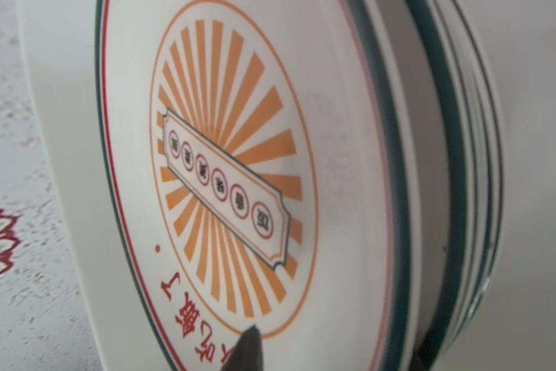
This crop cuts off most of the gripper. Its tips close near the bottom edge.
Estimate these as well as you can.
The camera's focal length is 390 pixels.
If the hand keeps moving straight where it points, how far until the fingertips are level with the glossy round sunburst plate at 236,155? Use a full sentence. Moving straight along its axis, the tool tip reaches the level of the glossy round sunburst plate at 236,155 after 1.8 inches.
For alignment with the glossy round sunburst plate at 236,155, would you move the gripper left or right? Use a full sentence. For alignment with the glossy round sunburst plate at 236,155, the direction of travel is left.
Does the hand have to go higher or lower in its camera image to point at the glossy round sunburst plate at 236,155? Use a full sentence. For pointing at the glossy round sunburst plate at 236,155, the required shift in the wrist image is up.
